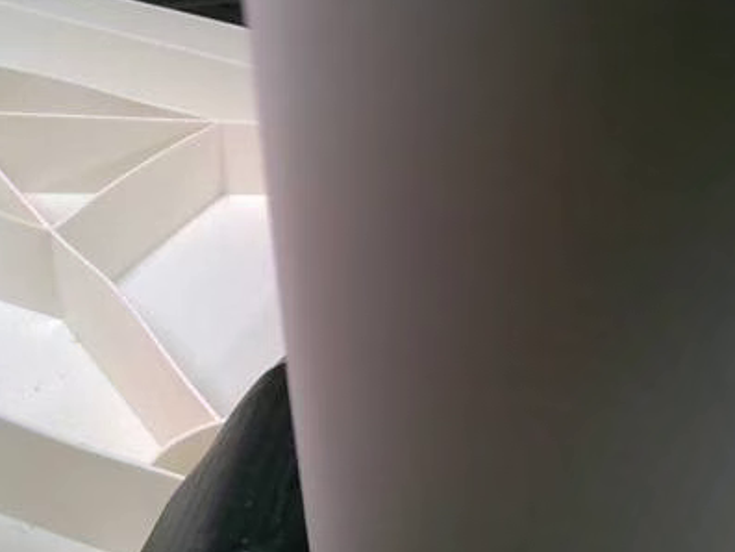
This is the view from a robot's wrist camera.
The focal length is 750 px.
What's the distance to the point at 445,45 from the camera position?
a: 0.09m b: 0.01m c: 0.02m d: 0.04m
d
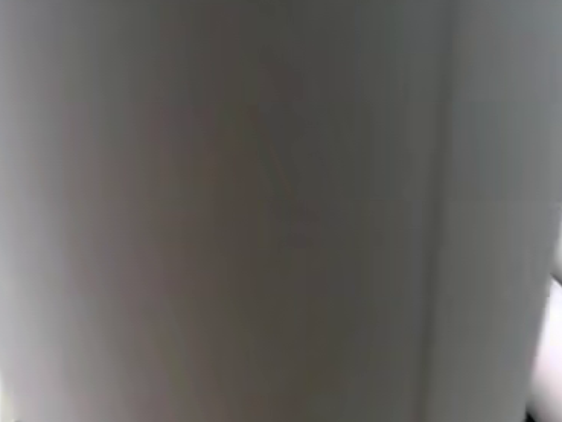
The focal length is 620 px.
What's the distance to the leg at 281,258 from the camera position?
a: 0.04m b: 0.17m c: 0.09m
a
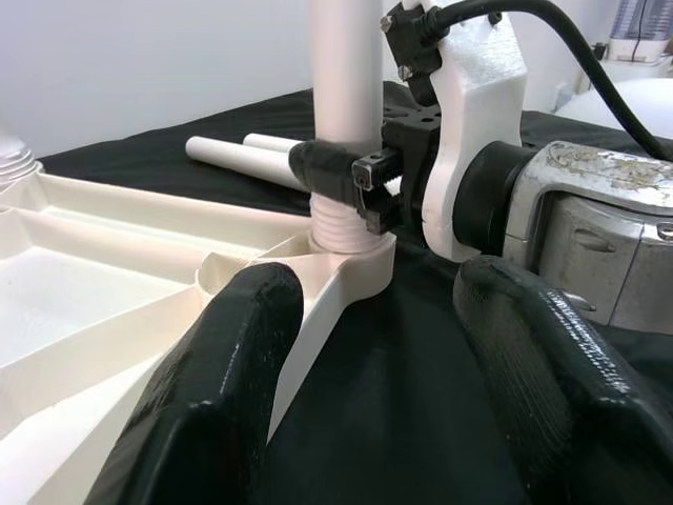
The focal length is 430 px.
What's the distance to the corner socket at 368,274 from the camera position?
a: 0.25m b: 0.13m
a
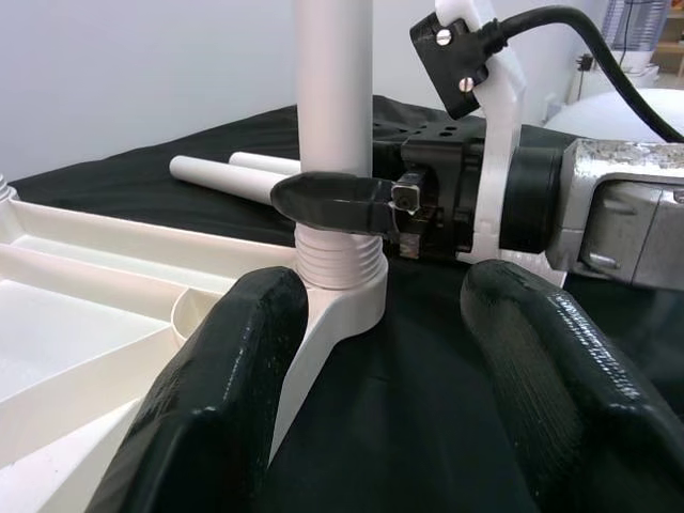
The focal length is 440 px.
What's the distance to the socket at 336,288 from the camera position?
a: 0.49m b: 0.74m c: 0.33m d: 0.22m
d
